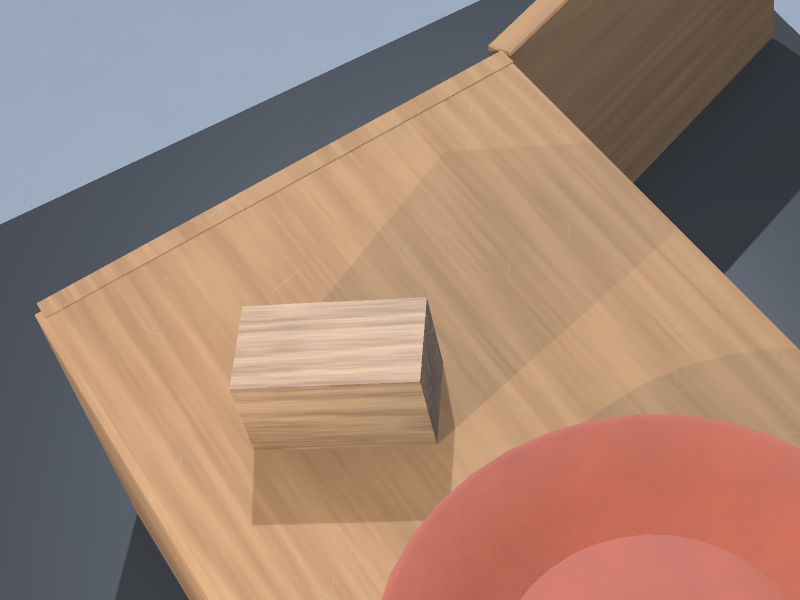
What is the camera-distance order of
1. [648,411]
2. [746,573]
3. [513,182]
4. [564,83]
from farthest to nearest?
[564,83]
[513,182]
[648,411]
[746,573]

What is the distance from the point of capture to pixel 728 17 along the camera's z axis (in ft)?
3.422

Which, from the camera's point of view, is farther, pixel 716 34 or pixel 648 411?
pixel 716 34

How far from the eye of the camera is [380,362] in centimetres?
72.6

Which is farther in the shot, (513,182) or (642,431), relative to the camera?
(513,182)

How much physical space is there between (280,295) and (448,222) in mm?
82

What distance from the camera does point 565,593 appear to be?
693 millimetres

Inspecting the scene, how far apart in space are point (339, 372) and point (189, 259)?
0.140 m

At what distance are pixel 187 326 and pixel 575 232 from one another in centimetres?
17.6

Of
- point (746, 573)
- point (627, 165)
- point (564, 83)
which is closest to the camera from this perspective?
point (746, 573)

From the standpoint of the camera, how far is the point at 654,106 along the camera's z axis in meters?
1.023

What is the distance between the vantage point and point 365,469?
74.9cm

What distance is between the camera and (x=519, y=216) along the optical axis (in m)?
0.820

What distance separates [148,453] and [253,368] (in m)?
0.071

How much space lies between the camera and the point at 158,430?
77.9 cm

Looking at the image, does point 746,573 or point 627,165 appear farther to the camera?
point 627,165

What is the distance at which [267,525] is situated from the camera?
73.9cm

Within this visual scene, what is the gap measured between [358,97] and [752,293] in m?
0.285

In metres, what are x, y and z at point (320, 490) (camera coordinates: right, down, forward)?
(-0.032, 0.077, 0.746)

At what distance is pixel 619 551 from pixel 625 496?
0.022 metres

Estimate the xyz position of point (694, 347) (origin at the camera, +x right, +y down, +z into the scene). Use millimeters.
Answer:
(122, 20, 759)

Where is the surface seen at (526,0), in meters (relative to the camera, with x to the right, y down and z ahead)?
(0.080, -0.189, 1.159)

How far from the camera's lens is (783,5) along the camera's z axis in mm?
2308
